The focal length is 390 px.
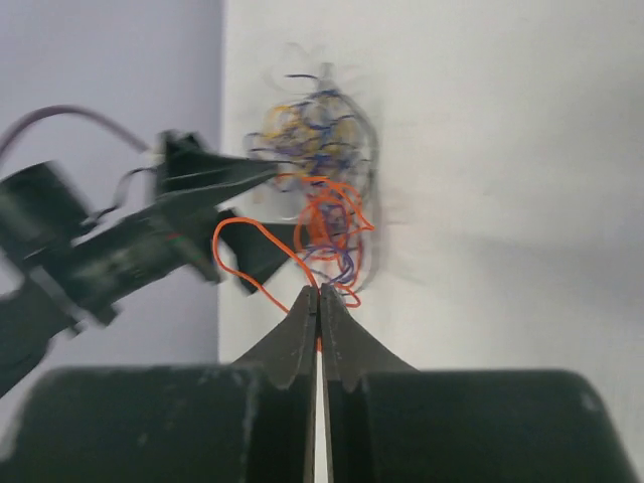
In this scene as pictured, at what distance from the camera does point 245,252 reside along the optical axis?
327 mm

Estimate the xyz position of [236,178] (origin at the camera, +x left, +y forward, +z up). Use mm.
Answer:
(60, 271, 47)

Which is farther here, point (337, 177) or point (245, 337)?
point (245, 337)

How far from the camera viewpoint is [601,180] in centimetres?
16.9

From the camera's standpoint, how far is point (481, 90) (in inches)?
8.54

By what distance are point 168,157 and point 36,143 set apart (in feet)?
1.066

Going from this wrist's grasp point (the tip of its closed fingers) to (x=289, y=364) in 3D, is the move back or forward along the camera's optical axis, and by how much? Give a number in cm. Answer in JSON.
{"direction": "back", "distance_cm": 7.3}

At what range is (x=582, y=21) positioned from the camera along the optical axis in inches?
6.85

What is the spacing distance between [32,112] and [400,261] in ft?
1.625

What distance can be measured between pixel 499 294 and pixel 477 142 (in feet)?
0.279

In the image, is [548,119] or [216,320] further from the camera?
[216,320]

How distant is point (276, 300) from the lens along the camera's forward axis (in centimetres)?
43.3

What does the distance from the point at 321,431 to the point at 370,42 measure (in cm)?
28.5

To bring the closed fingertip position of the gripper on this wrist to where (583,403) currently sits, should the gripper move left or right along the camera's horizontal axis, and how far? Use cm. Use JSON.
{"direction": "right", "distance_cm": 2.2}

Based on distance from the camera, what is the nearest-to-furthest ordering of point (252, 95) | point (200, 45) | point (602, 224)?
point (602, 224) → point (252, 95) → point (200, 45)

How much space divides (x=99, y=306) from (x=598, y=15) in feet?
1.141

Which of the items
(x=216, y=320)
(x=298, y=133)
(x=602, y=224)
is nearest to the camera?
(x=602, y=224)

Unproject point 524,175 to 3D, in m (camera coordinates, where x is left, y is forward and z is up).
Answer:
(-0.102, 0.197, 0.036)

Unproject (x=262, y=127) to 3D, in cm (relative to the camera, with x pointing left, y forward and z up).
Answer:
(7.2, 45.9, 14.0)

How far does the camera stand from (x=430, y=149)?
248 millimetres

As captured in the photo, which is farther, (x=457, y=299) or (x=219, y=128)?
(x=219, y=128)

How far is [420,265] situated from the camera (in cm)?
25.7

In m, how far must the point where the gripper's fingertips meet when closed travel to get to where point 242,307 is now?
0.391

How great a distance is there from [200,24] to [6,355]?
0.503 meters

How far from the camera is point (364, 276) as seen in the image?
305 millimetres

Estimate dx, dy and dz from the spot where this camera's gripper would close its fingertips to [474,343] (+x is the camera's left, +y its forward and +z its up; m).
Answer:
(-0.088, 0.074, -0.038)

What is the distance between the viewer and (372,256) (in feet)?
0.971
